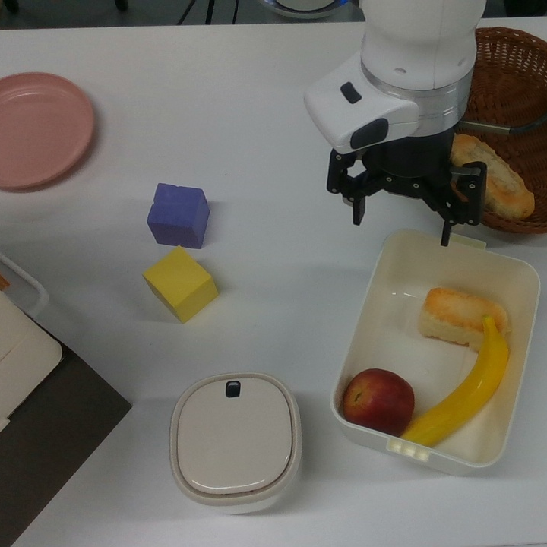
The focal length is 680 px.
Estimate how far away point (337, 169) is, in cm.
63.4
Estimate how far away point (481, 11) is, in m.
0.463
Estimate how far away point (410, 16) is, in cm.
44.3
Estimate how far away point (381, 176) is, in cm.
61.7
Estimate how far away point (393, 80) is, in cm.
49.2
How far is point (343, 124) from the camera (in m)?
0.503
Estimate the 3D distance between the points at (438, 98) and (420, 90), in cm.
1.7
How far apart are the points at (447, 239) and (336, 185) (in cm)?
12.4
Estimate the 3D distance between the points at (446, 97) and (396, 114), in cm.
3.9
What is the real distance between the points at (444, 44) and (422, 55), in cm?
1.7
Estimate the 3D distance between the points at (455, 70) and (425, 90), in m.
0.026
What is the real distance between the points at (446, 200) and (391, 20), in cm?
21.9
